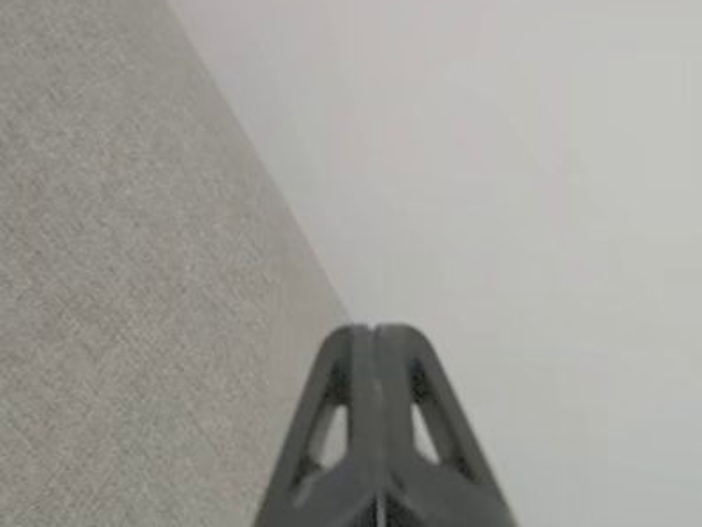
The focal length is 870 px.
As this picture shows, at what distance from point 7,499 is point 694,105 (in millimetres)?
545

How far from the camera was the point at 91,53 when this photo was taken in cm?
35.0

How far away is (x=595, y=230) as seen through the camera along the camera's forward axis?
2.268ft

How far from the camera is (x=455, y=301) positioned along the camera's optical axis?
744 mm

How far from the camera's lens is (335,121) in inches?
26.56

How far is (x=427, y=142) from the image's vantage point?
67.4cm

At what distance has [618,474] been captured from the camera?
0.820 m

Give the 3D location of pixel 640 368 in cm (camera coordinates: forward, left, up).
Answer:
(75.4, -25.0, -9.0)

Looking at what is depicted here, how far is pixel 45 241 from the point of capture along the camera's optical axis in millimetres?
277

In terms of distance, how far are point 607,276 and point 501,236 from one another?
94 mm

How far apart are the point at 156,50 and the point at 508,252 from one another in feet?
1.272

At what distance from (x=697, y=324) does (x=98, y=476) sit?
0.587 m

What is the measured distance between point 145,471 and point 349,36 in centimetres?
43.4

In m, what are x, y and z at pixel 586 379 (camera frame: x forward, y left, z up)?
(0.768, -0.206, -0.100)

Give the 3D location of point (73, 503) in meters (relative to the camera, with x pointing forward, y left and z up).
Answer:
(0.247, 0.076, -0.066)

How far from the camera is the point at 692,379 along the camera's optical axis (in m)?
0.751

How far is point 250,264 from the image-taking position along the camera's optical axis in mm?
400
